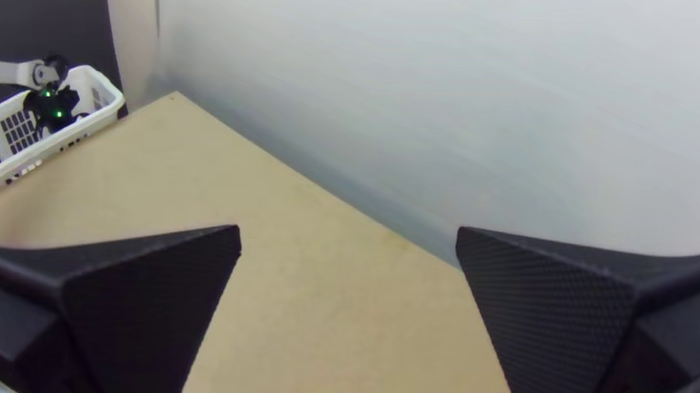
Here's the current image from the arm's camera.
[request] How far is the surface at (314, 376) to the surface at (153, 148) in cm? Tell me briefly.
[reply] roughly 48.9 cm
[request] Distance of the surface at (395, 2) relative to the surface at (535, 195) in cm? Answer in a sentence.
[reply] The distance is about 36.5 cm.
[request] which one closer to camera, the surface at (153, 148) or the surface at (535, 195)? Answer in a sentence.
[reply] Pretty sure it's the surface at (535, 195).
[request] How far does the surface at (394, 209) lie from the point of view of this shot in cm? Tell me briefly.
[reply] 71.3 cm or so.
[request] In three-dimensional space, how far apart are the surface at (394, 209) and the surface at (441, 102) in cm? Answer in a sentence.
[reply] My estimate is 25.8 cm.
